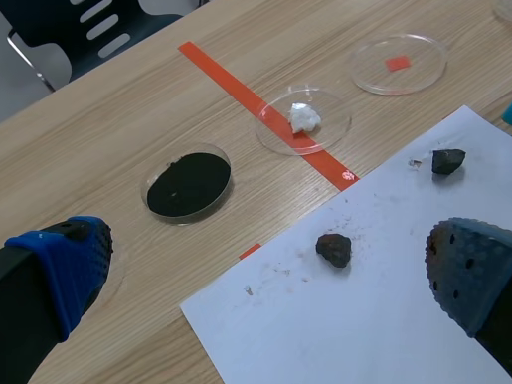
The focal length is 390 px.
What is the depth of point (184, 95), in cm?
44.8
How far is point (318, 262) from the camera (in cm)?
29.6
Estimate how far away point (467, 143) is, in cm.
32.0
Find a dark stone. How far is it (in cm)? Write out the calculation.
Location: (333, 247)
Endpoints: (316, 250), (350, 250)
Size in pixels = 350 - 316 = 34 px
True size ≈ 2.4 cm
Distance = focal length * true size / size in pixels = 390 * 2.4 / 34 = 27.5 cm
